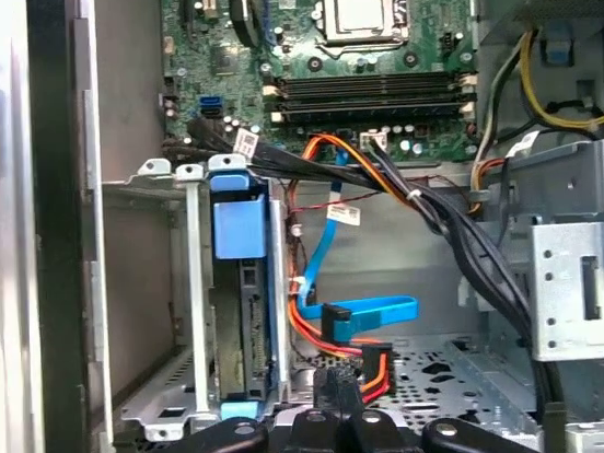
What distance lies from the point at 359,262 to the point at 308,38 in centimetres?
18.2

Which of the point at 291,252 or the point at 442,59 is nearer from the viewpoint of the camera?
the point at 291,252

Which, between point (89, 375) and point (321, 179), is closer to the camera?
point (89, 375)

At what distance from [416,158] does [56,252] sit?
0.254m

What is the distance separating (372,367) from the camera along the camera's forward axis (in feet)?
0.667

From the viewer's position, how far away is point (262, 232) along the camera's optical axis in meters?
0.201

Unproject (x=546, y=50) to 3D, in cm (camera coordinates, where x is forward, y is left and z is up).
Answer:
(33.8, -19.6, 14.1)

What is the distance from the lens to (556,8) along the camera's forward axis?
0.932 ft

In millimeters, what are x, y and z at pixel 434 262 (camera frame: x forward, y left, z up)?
(353, -109, -29)

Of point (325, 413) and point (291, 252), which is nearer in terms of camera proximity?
point (325, 413)

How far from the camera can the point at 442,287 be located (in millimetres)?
353

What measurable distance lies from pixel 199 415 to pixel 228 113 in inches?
8.78

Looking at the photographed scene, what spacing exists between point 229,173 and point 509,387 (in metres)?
0.208

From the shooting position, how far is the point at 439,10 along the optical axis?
1.092 feet

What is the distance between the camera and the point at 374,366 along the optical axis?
0.667 feet

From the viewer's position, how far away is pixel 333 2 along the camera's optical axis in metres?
0.332

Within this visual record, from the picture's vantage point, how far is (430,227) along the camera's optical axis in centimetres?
28.0
